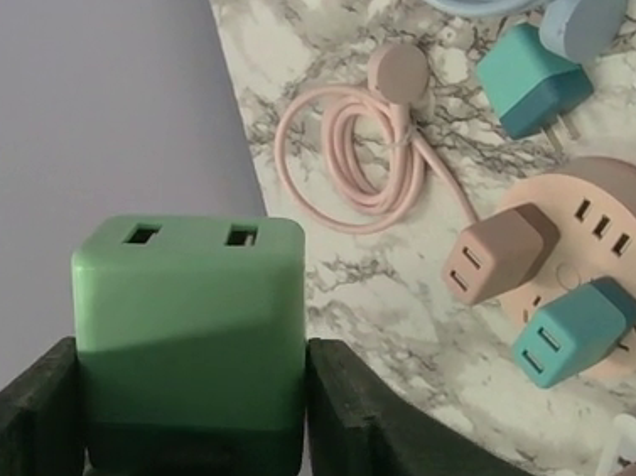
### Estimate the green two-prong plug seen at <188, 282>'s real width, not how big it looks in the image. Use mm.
39 mm

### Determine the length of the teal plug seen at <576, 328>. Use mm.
59 mm

